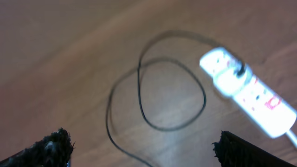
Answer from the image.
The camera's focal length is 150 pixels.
Centering the tool tip on the black plug located at (240, 70) calls for a sideways translation of 180 mm to the right.
The separation between the fingertips and the socket located at (248, 90) measures 299 mm.
Along the tool axis, the black plug located at (240, 70) sits beyond the tool tip by 203 mm.
